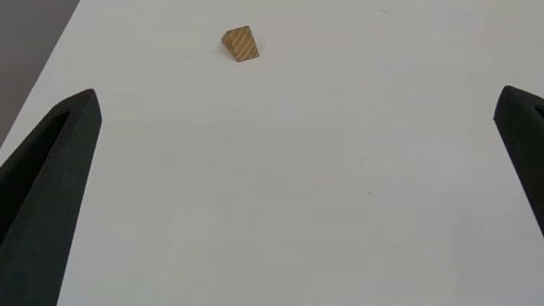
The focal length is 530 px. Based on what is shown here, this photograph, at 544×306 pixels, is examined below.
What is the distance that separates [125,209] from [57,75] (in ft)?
0.66

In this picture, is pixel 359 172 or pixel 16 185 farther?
pixel 359 172

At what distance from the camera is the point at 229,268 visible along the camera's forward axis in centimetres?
37.1

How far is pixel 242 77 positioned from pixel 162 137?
0.356 ft

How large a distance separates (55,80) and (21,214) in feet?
1.57

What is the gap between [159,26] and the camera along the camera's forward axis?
0.59 m

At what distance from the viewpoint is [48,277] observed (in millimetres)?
89

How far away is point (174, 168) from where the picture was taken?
17.18 inches

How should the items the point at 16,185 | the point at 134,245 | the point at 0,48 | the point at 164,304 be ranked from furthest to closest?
the point at 0,48 → the point at 134,245 → the point at 164,304 → the point at 16,185

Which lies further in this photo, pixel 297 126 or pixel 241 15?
pixel 241 15

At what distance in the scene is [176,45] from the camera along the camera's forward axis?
0.56 meters

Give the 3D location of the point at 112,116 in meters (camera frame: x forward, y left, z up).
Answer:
(0.482, 0.148, 0.034)

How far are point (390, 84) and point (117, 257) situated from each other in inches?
11.66

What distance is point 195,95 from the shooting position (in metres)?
0.50

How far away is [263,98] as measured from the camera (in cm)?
49.8

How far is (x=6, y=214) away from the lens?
87 millimetres

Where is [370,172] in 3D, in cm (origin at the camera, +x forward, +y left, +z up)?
(43.1, -8.0, -1.5)

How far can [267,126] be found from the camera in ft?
1.54

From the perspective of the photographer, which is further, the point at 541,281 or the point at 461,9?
the point at 461,9

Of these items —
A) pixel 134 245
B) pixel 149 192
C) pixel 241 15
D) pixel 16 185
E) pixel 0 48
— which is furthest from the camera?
pixel 0 48

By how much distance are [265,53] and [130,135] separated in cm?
17.0

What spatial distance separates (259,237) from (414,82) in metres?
0.23

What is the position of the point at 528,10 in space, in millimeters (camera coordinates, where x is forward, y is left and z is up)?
(600, -295, 165)
